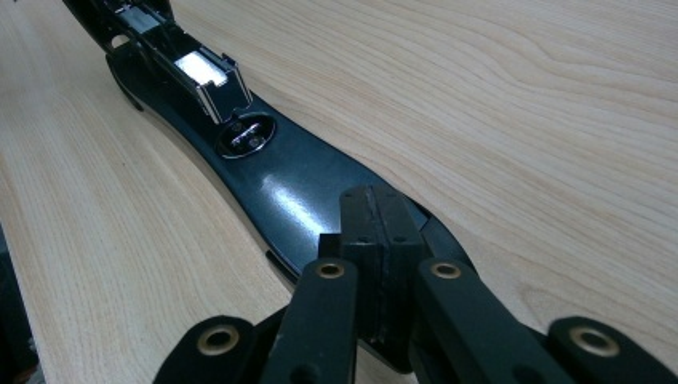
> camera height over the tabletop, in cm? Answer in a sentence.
The camera is at 11.8cm.
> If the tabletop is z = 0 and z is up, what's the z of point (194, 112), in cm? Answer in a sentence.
Its height is 1.9cm.
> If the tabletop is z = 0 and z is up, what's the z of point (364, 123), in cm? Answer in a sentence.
Its height is 0.0cm.
